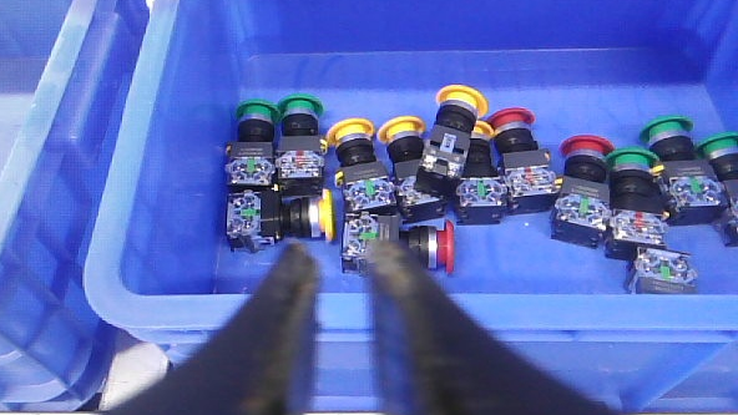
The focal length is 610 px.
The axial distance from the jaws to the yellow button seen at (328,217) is 281 mm.
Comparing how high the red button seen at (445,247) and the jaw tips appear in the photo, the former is higher.
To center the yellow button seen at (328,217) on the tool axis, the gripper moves 4 mm to the left and 123 mm down.
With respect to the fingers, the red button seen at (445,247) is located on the right.
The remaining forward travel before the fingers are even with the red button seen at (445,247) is 261 mm.
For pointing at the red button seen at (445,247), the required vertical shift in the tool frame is down.
